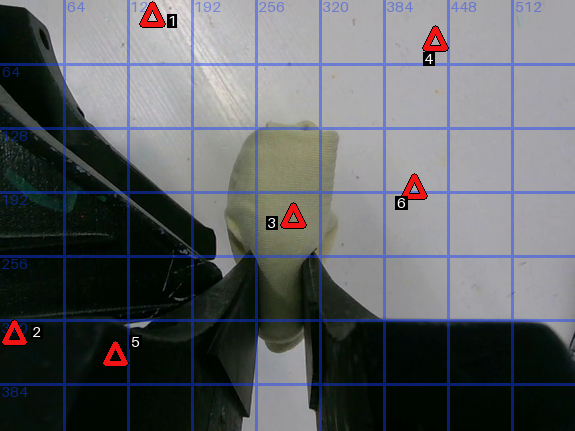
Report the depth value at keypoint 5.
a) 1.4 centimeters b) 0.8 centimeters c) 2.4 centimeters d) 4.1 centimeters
d
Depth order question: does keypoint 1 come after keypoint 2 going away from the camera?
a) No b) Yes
b
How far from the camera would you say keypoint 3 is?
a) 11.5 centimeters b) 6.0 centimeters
a
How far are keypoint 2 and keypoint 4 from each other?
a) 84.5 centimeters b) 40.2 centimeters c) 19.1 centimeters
b
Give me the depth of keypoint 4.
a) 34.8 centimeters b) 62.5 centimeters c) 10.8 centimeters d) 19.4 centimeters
a
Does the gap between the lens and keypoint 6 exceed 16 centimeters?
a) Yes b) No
a
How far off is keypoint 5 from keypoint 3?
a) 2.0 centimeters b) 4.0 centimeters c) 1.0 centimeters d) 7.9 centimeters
d
